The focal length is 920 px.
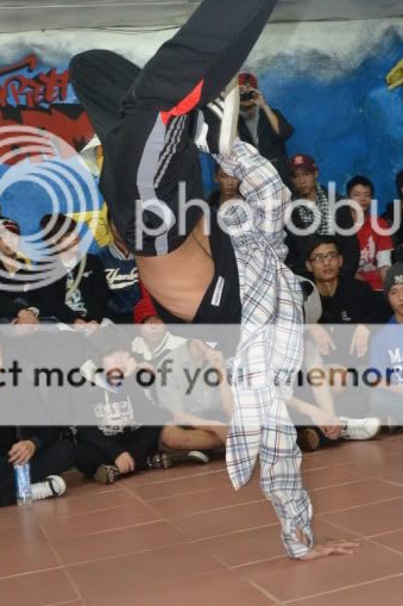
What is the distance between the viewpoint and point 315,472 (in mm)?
4582

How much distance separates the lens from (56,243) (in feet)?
23.1

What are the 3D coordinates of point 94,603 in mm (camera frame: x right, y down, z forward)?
(-322, 904, 2891)

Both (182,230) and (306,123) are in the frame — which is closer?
(182,230)

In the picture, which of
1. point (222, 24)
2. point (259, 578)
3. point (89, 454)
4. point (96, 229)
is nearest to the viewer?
point (222, 24)

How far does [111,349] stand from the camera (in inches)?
221

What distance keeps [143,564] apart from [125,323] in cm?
310

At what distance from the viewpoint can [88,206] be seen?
727 cm

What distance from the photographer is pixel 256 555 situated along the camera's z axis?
10.4 feet

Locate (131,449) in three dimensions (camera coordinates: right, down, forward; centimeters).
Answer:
(-39, 81, 521)

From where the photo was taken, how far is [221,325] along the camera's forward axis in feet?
9.73

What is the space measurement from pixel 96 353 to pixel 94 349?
0.09 ft

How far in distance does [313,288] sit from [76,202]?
2.35 meters

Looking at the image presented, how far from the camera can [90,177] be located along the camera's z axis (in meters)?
7.32

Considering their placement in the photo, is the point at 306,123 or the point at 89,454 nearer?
the point at 89,454

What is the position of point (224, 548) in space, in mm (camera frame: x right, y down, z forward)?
(82, 864, 3342)

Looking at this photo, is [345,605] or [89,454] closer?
[345,605]

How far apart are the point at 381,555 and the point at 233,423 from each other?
0.62m

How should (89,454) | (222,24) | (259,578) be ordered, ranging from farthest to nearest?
(89,454) → (259,578) → (222,24)

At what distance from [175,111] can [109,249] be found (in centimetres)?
476

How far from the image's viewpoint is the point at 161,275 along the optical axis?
2816 mm

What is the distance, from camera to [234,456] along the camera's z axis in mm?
2890

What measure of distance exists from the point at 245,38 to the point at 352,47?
5546 mm
